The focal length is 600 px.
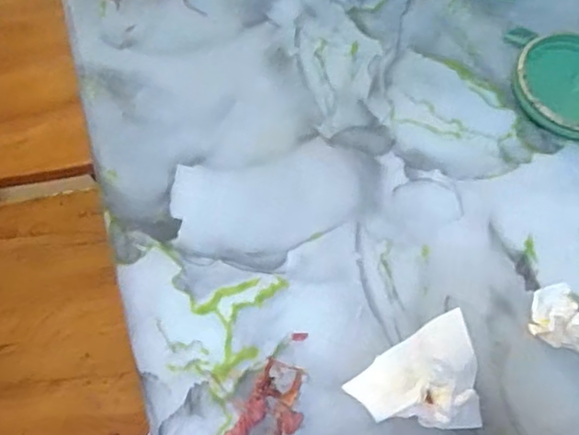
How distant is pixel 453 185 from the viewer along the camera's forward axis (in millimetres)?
651

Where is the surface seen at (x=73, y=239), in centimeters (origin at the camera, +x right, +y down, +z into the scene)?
(-34.3, 3.5, 95.8)

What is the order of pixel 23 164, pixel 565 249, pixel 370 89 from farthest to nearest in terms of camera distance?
pixel 23 164
pixel 370 89
pixel 565 249

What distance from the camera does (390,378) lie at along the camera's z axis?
55.3 cm

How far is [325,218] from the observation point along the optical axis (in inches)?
24.90

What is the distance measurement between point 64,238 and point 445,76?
632mm

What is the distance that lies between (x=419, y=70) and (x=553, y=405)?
39.6 centimetres

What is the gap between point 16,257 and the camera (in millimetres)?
953

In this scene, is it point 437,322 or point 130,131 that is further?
point 130,131

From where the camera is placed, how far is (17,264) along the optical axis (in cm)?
94.8

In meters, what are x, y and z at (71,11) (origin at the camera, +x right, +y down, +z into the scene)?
(-0.272, -0.257, 0.742)

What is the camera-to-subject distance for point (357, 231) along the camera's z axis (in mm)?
628

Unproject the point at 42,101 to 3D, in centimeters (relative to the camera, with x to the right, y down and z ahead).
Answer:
(-44.3, -20.8, 107.5)

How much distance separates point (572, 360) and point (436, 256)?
16.1 cm

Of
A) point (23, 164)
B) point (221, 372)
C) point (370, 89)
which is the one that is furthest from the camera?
point (23, 164)

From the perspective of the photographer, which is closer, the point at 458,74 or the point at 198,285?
the point at 198,285

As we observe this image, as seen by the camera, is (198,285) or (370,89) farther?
(370,89)

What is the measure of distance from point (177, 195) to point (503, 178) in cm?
35.6

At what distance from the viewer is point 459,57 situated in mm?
727

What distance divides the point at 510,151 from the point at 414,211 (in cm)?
13.9

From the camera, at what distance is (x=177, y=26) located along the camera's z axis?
28.64 inches

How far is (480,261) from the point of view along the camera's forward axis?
2.017 feet

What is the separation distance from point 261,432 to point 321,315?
0.398 ft
